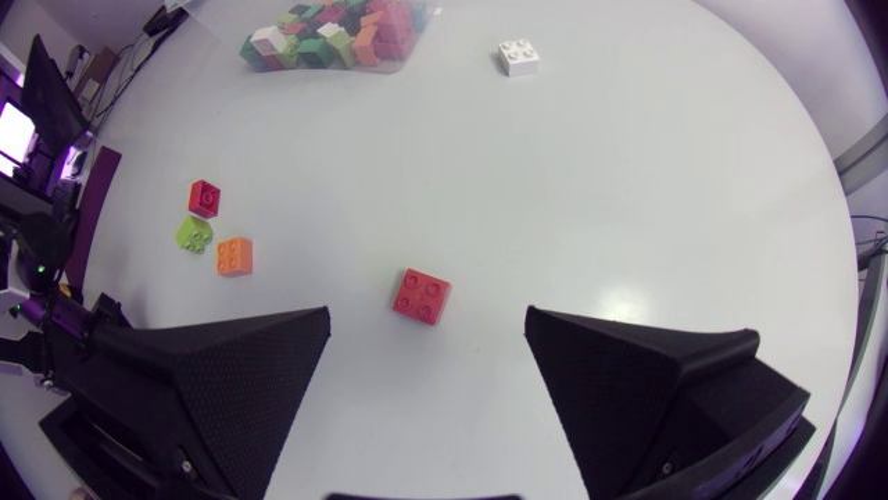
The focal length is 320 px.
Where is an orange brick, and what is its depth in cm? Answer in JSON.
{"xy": [236, 249], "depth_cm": 24.8}
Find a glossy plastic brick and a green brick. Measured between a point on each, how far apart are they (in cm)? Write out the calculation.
Glossy plastic brick: pixel (423, 292), depth ≈ 21.4 cm
Green brick: pixel (196, 231), depth ≈ 25.4 cm
Gap across the image ≈ 23.6 cm
Depth gap = 25.4 - 21.4 = 4.0 cm
Distance = √(gap across the image² + depth gap²) = √(23.6² + 4.0²) = 23.9 cm
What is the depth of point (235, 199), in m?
0.288
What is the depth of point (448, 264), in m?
0.235
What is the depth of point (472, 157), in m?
0.256
